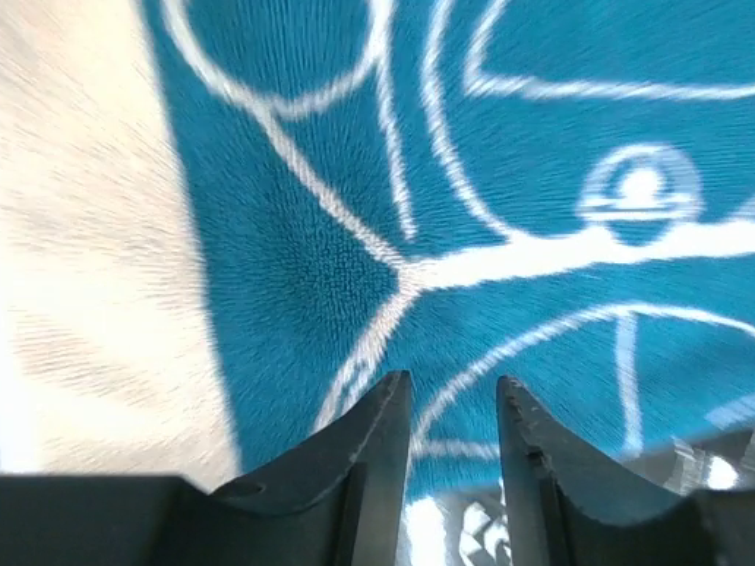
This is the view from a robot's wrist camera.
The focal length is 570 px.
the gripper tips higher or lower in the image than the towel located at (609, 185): Lower
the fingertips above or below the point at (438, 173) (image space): Below
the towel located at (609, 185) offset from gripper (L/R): Right 48 millimeters
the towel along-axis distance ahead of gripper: 64 millimeters
